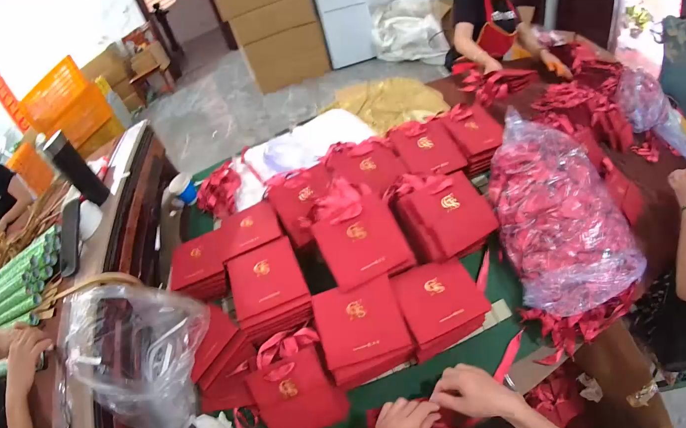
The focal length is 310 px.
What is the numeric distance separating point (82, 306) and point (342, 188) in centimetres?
56.9

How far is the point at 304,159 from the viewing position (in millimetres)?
814

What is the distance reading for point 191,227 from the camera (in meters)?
0.81

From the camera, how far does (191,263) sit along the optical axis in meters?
0.63

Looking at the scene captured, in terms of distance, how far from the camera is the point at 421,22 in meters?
1.97

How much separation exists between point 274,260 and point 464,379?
1.355ft

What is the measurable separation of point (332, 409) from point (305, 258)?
29.8cm

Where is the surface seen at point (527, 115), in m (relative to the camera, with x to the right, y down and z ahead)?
(0.614, -0.346, 0.855)

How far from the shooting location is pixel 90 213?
1.661 feet

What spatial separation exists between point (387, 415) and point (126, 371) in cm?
45.5

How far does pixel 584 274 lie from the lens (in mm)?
413

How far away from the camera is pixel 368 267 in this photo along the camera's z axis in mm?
528

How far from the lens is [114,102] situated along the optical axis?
2354 millimetres

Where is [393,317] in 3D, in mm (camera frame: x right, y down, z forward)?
(84, 171, 483)

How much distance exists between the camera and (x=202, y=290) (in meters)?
0.58

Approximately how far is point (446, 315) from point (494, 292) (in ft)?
0.48

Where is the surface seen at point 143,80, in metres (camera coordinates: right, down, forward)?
(-2.103, -1.494, 2.535)

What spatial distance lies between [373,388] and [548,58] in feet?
4.27
